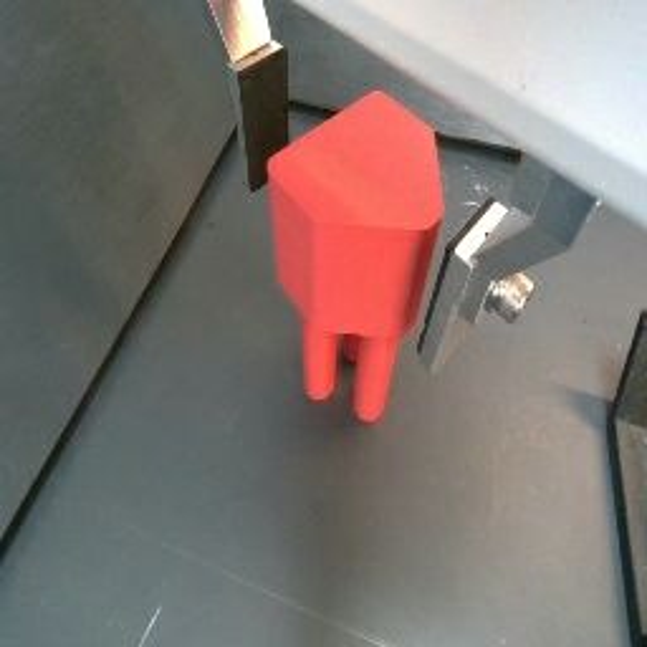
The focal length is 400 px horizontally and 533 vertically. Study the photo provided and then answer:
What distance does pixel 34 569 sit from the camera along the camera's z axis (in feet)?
0.539

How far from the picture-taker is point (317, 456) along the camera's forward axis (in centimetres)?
18.7

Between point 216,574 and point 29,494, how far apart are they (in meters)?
0.092

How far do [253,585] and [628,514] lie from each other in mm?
161

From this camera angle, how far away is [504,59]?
6.3 centimetres

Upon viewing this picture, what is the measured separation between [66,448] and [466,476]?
0.622ft

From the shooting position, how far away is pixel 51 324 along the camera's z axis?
186mm

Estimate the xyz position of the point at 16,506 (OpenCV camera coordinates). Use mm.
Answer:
(-128, 58, 167)

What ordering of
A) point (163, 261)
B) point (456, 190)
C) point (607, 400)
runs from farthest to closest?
point (456, 190) → point (163, 261) → point (607, 400)

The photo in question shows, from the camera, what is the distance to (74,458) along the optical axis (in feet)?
0.610

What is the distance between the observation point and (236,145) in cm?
29.6

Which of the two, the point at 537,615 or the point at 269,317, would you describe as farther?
the point at 269,317

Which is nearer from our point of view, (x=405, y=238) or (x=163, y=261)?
(x=405, y=238)

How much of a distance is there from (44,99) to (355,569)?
0.225 metres

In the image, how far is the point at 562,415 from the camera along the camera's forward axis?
0.644 feet

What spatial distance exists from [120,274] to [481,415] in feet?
0.647

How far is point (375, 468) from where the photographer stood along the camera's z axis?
0.184m

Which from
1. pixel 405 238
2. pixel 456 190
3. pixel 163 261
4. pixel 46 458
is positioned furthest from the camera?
pixel 456 190

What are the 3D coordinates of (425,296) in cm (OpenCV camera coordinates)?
(6.4, -1.3, 23.0)

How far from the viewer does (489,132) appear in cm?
28.6

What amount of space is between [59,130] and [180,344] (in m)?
0.102

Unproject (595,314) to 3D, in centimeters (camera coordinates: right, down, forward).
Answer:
(16.0, -0.5, 22.5)

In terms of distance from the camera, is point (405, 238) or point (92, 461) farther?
point (92, 461)
